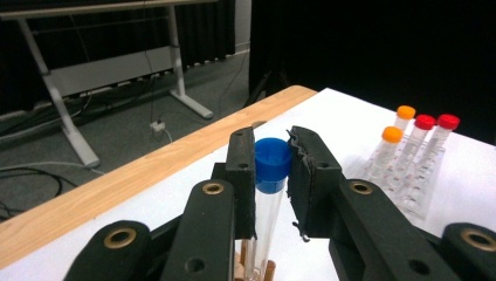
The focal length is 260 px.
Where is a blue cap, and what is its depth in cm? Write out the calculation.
Pixel: (273, 151)
Edges: (273, 138), (273, 192)
Span in the image = 192 − 138 = 54 px
Real span ≈ 2.1 cm
Distance from the camera = focal length × real span / span in the image = 260 × 2.1 / 54 = 10.1 cm
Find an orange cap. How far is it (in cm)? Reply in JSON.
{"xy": [391, 132], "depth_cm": 30.0}
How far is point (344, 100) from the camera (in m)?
0.630
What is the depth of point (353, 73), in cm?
112.3
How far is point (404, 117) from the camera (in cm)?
34.6
